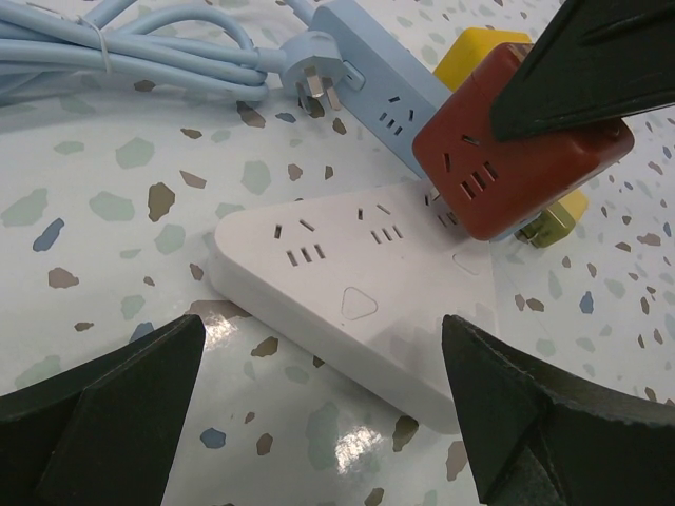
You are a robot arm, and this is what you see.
Q1. From this vantage point, how far off is the spot at x=397, y=330?
A. 16.8 centimetres B. 11.6 centimetres
A1. A

Q2. Please compute the straight-line distance between the red cube at x=517, y=162 and the white triangular power strip at x=359, y=306.
A. 8.1 centimetres B. 12.4 centimetres
A2. A

Q3. I wonder if the spot at x=525, y=485 is further away from the camera than the white triangular power strip at x=359, y=306.
A. Yes B. No
A3. B

Q4. Which is further into the scene, the spot at x=282, y=101 or the red cube at x=517, y=162?
A. the spot at x=282, y=101 B. the red cube at x=517, y=162
A4. A

